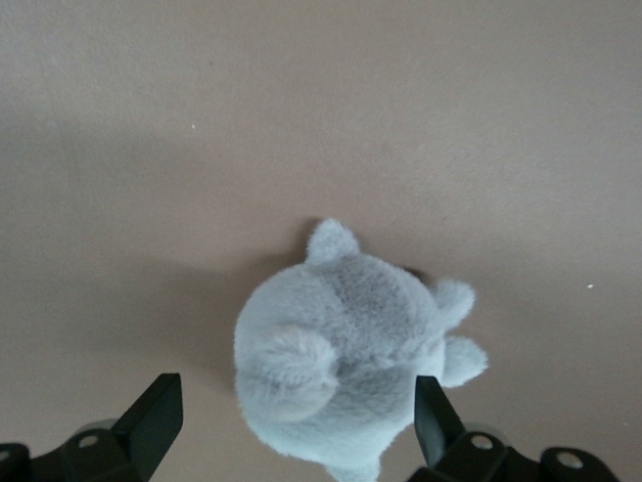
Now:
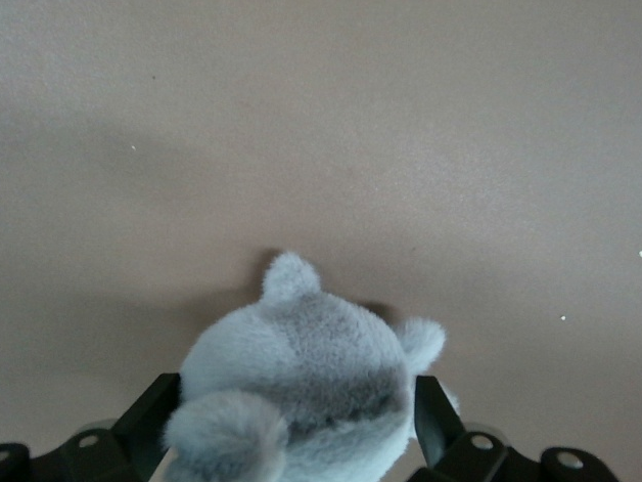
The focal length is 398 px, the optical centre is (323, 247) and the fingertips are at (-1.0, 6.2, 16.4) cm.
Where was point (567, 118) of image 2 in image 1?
[594, 92]
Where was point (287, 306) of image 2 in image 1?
[331, 264]
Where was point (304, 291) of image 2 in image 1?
[345, 252]
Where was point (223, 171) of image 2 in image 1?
[271, 147]
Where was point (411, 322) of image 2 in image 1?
[443, 282]
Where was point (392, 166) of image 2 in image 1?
[424, 140]
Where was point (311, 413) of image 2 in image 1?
[356, 350]
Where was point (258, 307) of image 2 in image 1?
[304, 266]
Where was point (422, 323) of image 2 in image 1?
[453, 283]
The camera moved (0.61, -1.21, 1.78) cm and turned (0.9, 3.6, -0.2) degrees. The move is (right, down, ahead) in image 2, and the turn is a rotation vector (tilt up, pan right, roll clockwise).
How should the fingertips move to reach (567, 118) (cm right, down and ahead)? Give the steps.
In image 1: (594, 92)
Lens distortion: small
Corrected for the turn = (594, 92) rotated by (-0.9, -3.6, 0.2) degrees = (558, 106)
Shift in y = 106 − 118 = -12 px
Pixels from centre = 106 − 247 = -141 px
Depth = (focal length × move down − pixels from centre × move ahead) / shift = (398 × (-1.21) − (-141) × 1.78) / (-12) = (-481.58 − (-250.98)) / (-12) = -230.6 / (-12) = 19.2 cm
Right of the camera ≈ 12.0 cm
Down from the camera ≈ -6.3 cm
Offset = (right, down, depth) − fingertips = (12.0, -6.3, 19.2) − (-1.0, 6.2, 16.4) = (13.0, -12.5, 2.8) cm
If I closed now, would that point be between the fingertips? no
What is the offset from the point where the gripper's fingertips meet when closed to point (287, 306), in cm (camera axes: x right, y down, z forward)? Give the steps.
In image 1: (331, 264)
Lens distortion: small
Corrected for the turn = (331, 264) rotated by (-0.9, -3.6, 0.2) degrees = (306, 270)
Shift in y = 270 − 306 = -36 px
Pixels from centre = 270 − 247 = 23 px
Depth = (focal length × move down − pixels from centre × move ahead) / shift = (398 × (-1.21) − 23 × 1.78) / (-36) = (-481.58 − 40.94) / (-36) = -522.52 / (-36) = 14.5 cm
Right of the camera = (x − centre x) × depth / focal length = (287 − 323) × 14.5 / 398 = -1.3 cm
Down from the camera = (y − centre y) × depth / focal length = (306 − 247) × 14.5 / 398 = 2.1 cm
Offset = (right, down, depth) − fingertips = (-1.3, 2.1, 14.5) − (-1.0, 6.2, 16.4) = (-0.3, -4.1, -1.9) cm
If I closed now, would that point be between the fingertips? no
